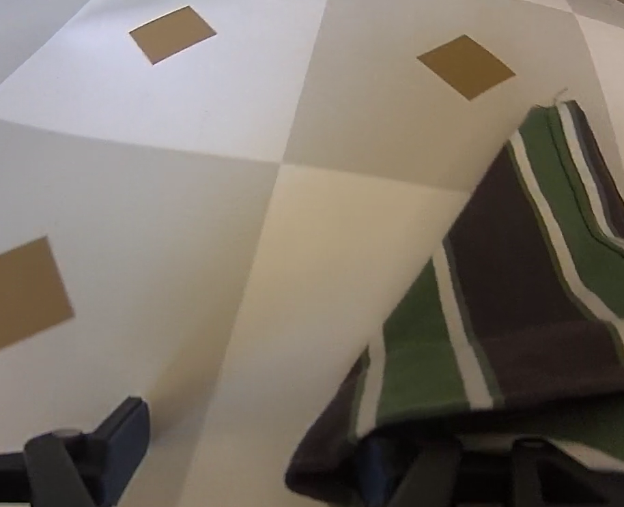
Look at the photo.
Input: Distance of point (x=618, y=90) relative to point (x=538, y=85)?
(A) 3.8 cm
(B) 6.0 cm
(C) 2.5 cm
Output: B
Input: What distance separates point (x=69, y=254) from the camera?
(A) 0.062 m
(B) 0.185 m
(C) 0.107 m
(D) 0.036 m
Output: B
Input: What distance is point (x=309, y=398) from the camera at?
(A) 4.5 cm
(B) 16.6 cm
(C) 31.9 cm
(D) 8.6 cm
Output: B
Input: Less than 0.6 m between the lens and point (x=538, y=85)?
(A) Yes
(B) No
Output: A
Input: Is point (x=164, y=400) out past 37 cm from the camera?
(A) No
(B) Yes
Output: A
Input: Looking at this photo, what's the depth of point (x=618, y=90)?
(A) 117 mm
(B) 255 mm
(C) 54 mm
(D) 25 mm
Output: B
